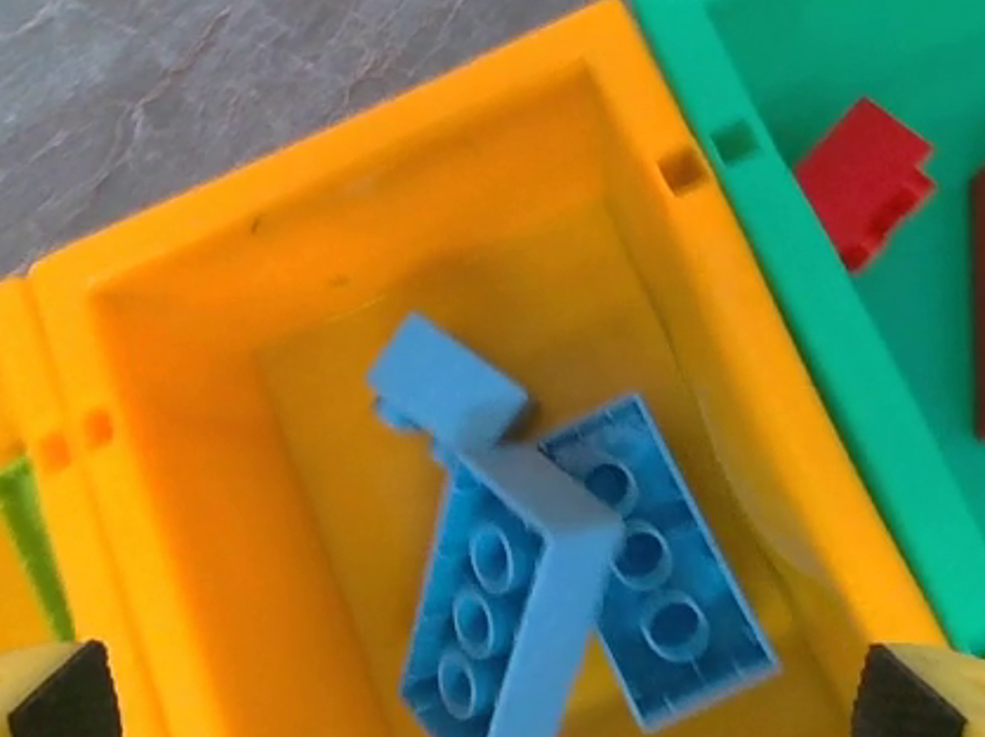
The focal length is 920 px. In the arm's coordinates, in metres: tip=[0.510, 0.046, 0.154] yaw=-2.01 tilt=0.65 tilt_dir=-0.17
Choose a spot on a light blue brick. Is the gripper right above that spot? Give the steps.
Light blue brick: pixel (507, 608)
Spot straight below the gripper: (570, 598)
Error right in the image ≈ -0.013 m
Error up in the image ≈ -0.003 m
Image right, in the arm's axes = (cos(yaw), sin(yaw)) = (cos(-2.01), sin(-2.01)) = (-0.425, -0.905)
Image up, in the arm's axes = (-sin(yaw), cos(yaw)) = (0.905, -0.425)
Move = error right × image right + error up × image up = -0.013 × (-0.425, -0.905) + (-0.003) × (0.905, -0.425) = (0.003, 0.013) m
Target = tip + move = (0.510, 0.046) + (0.003, 0.013) = (0.513, 0.059) m
Length of the move = √(0.003² + 0.013²) = 0.013 m
Lined up (within 0.02 m)? 0.013 < 0.02, so yes
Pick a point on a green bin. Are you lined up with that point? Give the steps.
Green bin: pixel (814, 361)
Spot straight below the gripper: (570, 598)
Error right in the image ≈ 0.043 m
Error up in the image ≈ 0.041 m
Image right, in the arm's axes = (cos(yaw), sin(yaw)) = (cos(-2.01), sin(-2.01)) = (-0.425, -0.905)
Image up, in the arm's axes = (-sin(yaw), cos(yaw)) = (0.905, -0.425)
Move = error right × image right + error up × image up = 0.043 × (-0.425, -0.905) + 0.041 × (0.905, -0.425) = (0.019, -0.056) m
Target = tip + move = (0.510, 0.046) + (0.019, -0.056) = (0.529, -0.010) m
Length of the move = √(0.019² + (-0.056)²) = 0.059 m
Lined up (within 0.02 m)? 0.059 ≥ 0.02, so no
